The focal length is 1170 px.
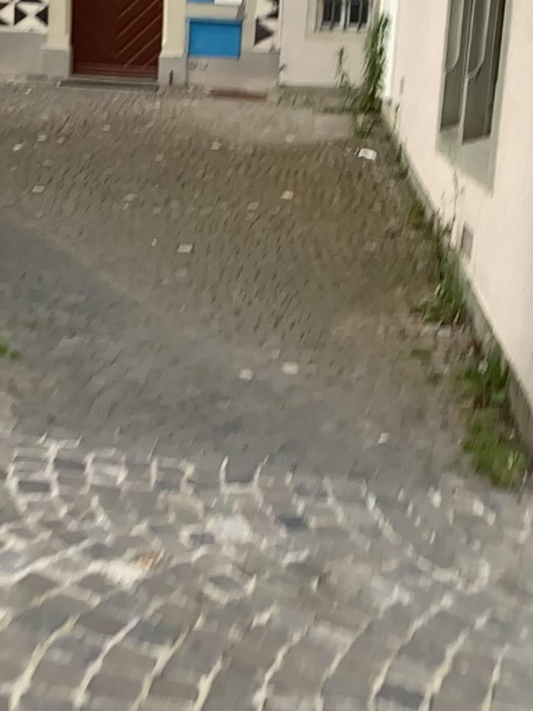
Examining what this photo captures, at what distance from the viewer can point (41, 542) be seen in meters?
2.93

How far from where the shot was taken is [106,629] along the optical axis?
2590 mm

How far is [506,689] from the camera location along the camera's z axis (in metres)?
2.60

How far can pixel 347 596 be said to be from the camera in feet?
9.48

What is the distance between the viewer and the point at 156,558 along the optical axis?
2935mm

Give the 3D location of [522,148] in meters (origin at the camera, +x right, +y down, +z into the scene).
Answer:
(0.93, -0.75, 4.22)

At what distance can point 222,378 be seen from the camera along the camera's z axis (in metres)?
4.39

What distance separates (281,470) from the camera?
3.60 m

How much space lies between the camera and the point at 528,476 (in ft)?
12.4

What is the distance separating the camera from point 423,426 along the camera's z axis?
161 inches
